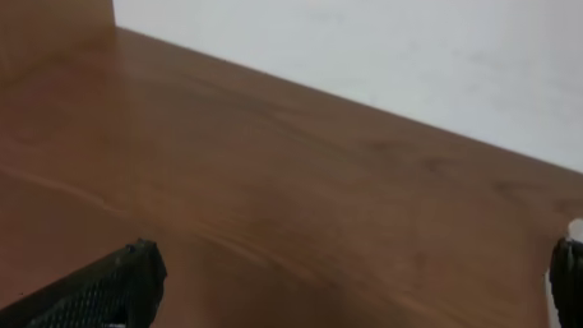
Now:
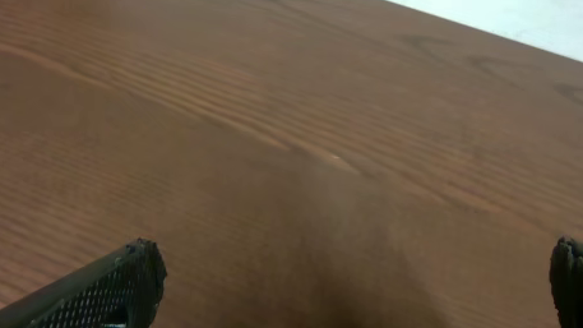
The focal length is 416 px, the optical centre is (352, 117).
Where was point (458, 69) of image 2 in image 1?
[414, 173]
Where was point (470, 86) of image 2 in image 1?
[421, 191]
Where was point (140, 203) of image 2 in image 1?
[159, 323]
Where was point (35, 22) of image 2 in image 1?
[69, 154]
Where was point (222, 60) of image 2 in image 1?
[219, 181]
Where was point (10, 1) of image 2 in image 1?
[49, 134]
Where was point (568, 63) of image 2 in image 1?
[510, 158]
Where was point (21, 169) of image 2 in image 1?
hidden
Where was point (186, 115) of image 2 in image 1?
[191, 239]
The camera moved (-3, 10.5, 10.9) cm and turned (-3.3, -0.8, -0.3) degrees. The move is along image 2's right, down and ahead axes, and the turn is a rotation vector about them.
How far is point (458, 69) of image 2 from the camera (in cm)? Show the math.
Same point in image 1: (414, 173)
Lens distortion: small
Corrected for the turn = (414, 173) rotated by (3.3, 0.8, 0.3) degrees = (419, 149)
Parallax in y = 149 − 69 = 80 px
Pixels from centre = 149 − 117 = 32 px
Depth = (focal length × move down − pixels from centre × move ahead) / parallax = (416 × 10.5 − 32 × 10.9) / 80 = (4368 − 348.8) / 80 = 4019.2 / 80 = 50.2 cm
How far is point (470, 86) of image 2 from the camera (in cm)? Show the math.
Same point in image 1: (421, 191)
Lens distortion: small
Corrected for the turn = (421, 191) rotated by (3.3, 0.8, 0.3) degrees = (426, 167)
Parallax in y = 167 − 86 = 81 px
Pixels from centre = 167 − 117 = 50 px
Depth = (focal length × move down − pixels from centre × move ahead) / parallax = (416 × 10.5 − 50 × 10.9) / 81 = (4368 − 545) / 81 = 3823 / 81 = 47.2 cm
